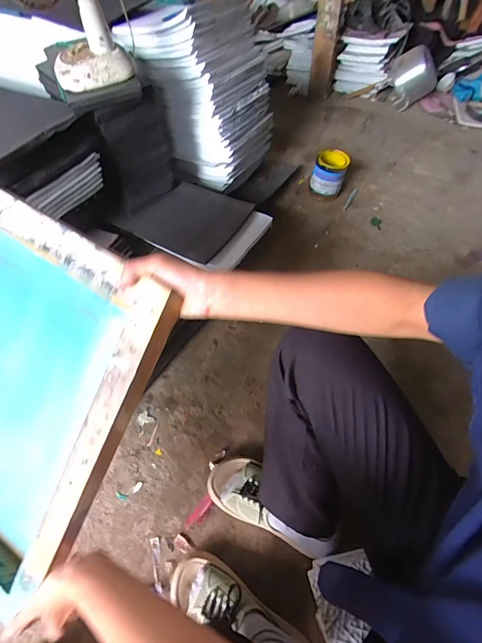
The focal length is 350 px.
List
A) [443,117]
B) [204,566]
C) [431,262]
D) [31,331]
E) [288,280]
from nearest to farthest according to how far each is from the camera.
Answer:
[288,280] < [31,331] < [204,566] < [431,262] < [443,117]

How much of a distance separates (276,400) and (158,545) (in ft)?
1.25

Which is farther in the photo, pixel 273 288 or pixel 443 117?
pixel 443 117

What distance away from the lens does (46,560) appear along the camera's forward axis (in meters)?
0.41

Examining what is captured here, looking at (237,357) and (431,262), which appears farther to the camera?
(431,262)

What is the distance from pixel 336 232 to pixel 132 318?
3.015ft

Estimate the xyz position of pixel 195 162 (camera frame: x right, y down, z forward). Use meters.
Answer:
(-0.146, -0.506, 1.112)

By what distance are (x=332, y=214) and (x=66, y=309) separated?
0.97 metres

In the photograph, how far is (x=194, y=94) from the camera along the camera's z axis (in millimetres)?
952

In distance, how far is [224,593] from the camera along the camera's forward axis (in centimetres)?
53.8

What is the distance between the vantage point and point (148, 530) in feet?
2.11

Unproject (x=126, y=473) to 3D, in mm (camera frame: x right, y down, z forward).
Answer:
(-230, 307, 704)

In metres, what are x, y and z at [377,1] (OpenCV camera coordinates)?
(0.724, -1.691, 1.848)

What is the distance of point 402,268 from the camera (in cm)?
103.2

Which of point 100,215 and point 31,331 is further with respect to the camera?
point 100,215

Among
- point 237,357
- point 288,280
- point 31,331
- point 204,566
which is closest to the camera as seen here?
point 288,280

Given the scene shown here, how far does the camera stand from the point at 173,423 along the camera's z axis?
760 millimetres

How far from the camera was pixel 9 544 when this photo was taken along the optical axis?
1.582 feet

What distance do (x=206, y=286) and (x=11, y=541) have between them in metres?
0.46

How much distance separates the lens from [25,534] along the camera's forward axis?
1.545 ft

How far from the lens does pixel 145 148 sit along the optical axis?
0.89 m

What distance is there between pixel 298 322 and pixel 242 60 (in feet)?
3.64

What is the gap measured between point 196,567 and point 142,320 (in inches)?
18.11
